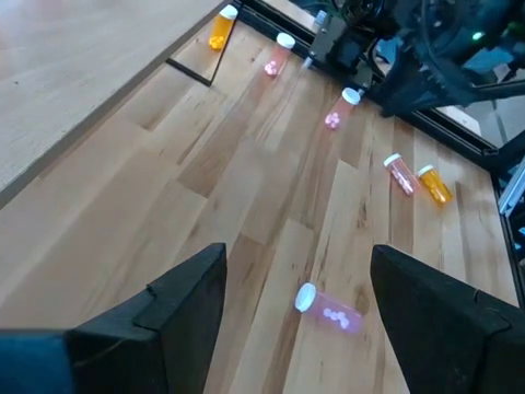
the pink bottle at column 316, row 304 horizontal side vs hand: Right
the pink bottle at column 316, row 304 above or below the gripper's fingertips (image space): Below
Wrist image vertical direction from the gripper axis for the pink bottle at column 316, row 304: Down
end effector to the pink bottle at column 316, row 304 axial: 20.0 cm
